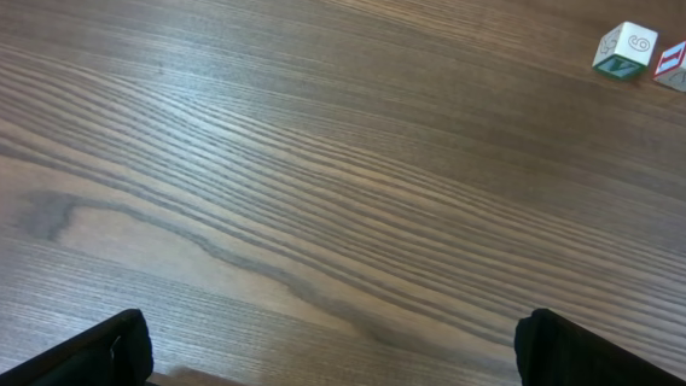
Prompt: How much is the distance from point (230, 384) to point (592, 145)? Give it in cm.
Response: Roughly 37 cm in a straight line.

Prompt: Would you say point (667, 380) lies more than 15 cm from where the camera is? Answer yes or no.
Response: no

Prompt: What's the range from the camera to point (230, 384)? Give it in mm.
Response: It's 316 mm away.

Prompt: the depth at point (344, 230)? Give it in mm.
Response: Depth: 329 mm.

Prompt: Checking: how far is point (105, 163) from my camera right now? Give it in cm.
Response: The camera is 33 cm from point (105, 163).

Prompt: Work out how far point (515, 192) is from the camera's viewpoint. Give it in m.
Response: It's 0.33 m away.

